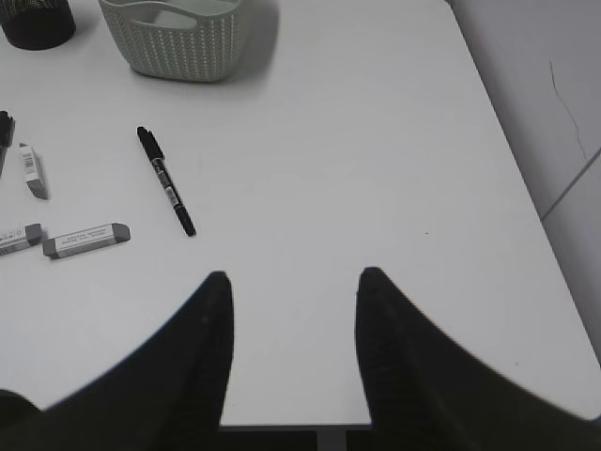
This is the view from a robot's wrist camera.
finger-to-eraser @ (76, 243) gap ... 31.0 cm
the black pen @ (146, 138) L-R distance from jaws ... 14.0 cm left
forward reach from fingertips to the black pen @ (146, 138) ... 34.2 cm
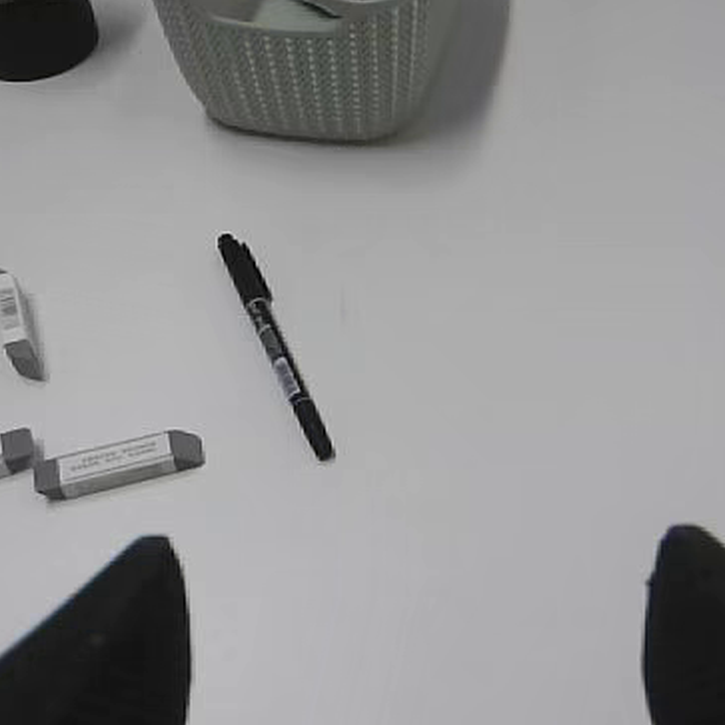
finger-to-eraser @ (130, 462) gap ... 29.8 cm
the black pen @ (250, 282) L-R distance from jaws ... 7.4 cm left
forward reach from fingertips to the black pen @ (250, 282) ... 34.0 cm
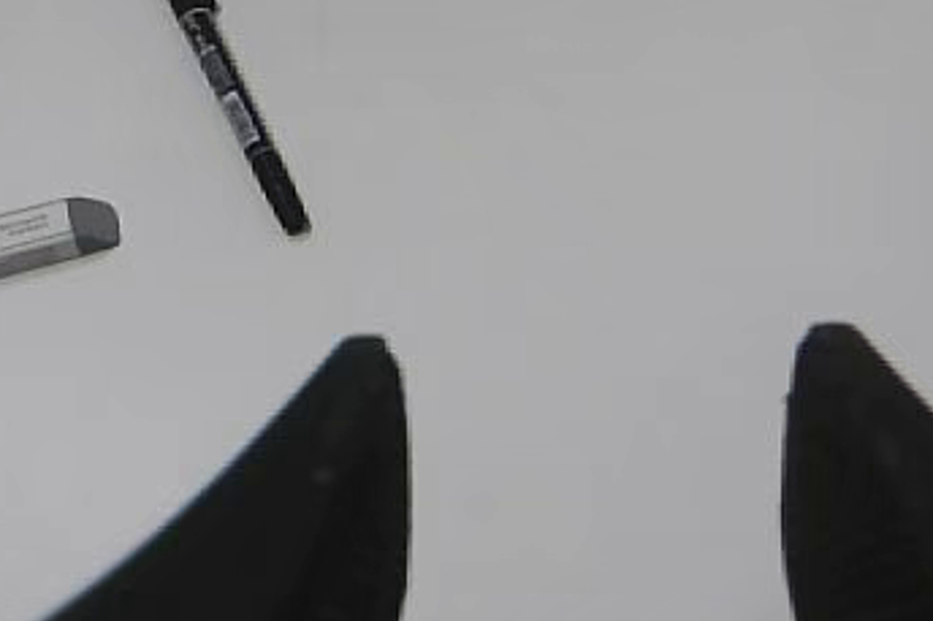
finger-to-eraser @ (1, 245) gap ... 30.7 cm
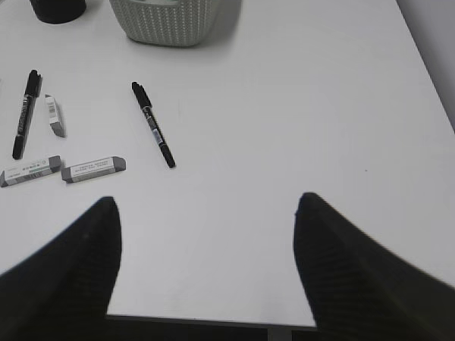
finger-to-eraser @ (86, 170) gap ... 30.0 cm
